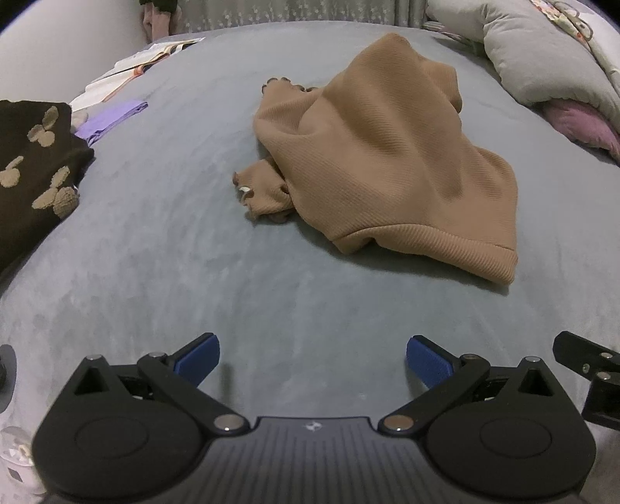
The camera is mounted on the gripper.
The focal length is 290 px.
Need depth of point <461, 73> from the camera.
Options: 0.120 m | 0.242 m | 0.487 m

0.487 m

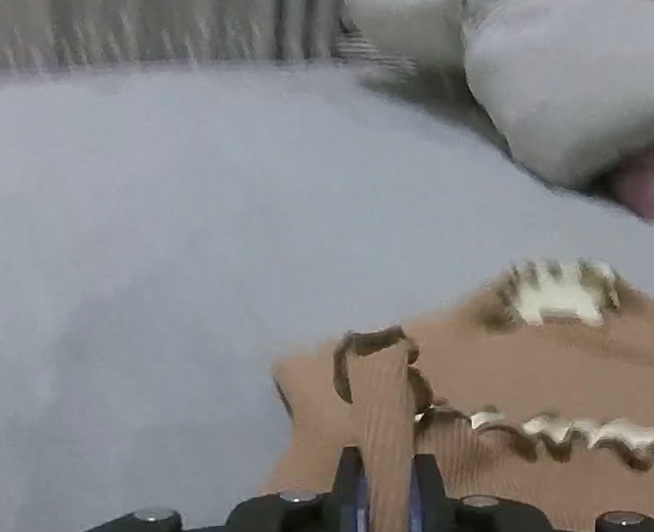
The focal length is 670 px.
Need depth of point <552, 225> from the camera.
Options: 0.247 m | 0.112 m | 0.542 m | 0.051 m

0.542 m

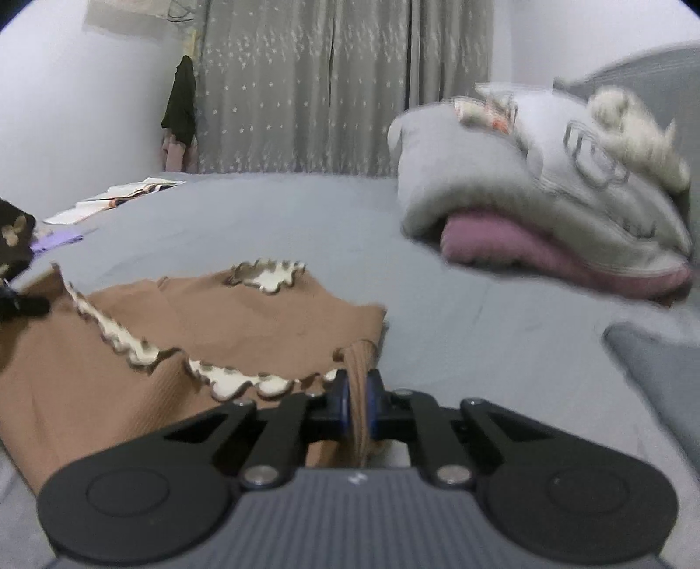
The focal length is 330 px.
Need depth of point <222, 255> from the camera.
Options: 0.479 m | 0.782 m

0.479 m

